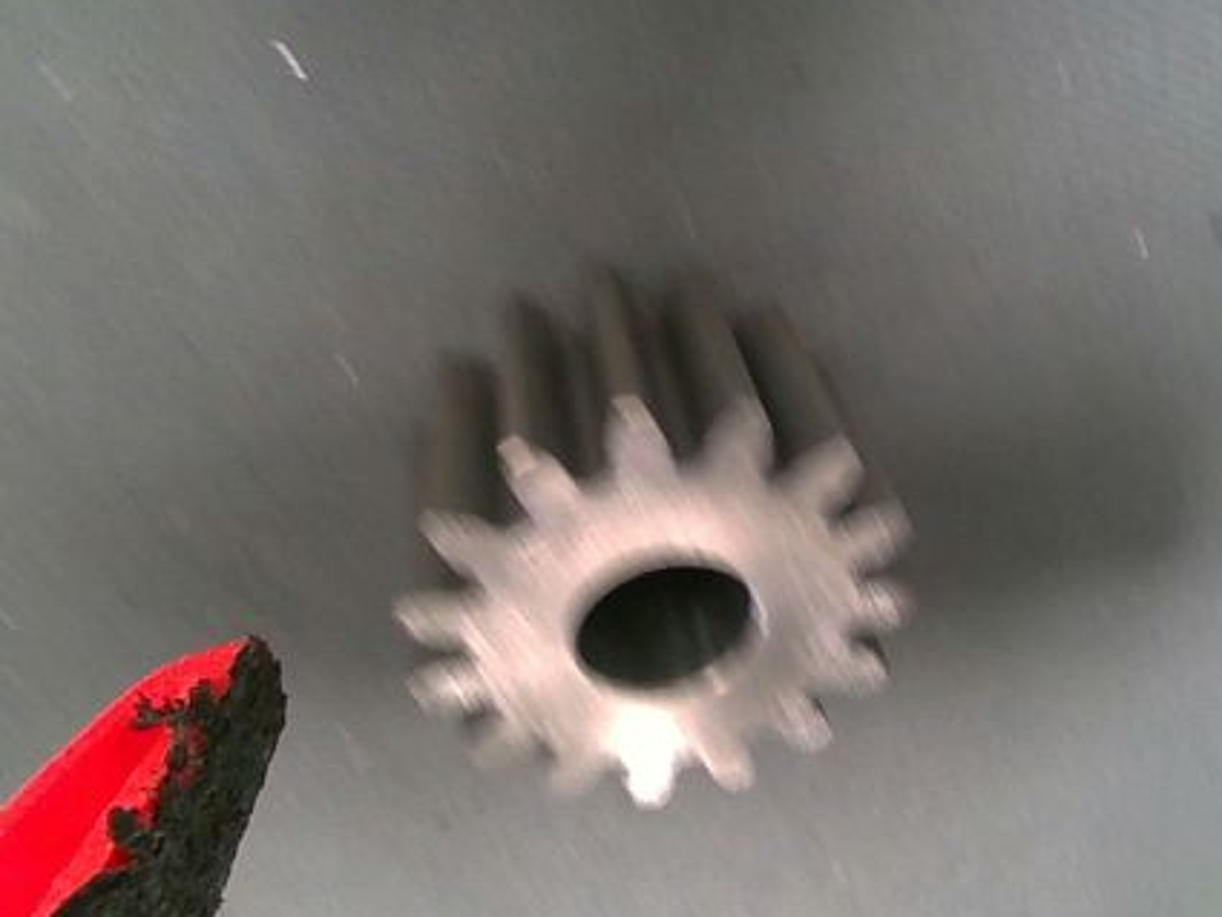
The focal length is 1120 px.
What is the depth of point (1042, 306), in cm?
10.9
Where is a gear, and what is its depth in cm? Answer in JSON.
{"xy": [746, 564], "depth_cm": 8.6}
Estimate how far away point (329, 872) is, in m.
0.137
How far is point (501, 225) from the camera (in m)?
0.095
